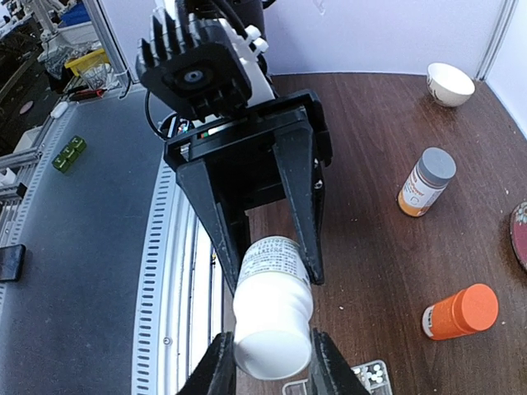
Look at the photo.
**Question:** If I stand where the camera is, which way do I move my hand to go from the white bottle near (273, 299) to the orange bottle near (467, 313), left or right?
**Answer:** Right

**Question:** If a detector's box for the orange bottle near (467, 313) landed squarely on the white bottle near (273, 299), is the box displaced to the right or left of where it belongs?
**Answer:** Left

